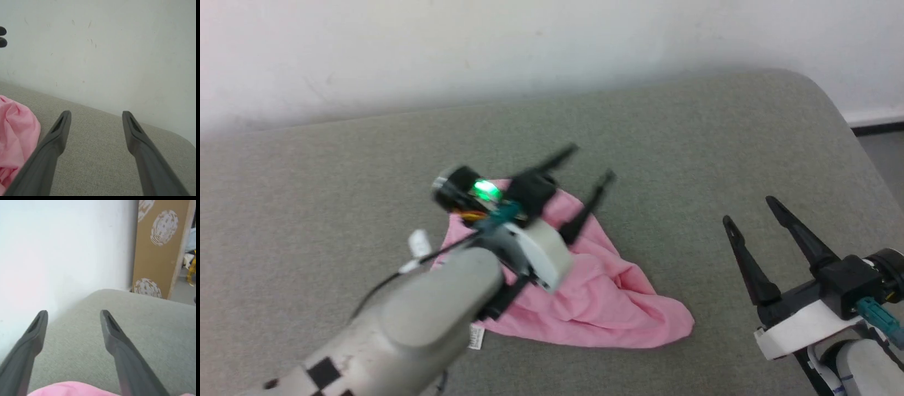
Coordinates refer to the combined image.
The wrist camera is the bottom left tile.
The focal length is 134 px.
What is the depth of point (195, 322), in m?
0.312
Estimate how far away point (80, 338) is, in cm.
32.8
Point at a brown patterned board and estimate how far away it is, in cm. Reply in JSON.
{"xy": [158, 249], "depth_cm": 85.4}
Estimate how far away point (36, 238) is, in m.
0.446
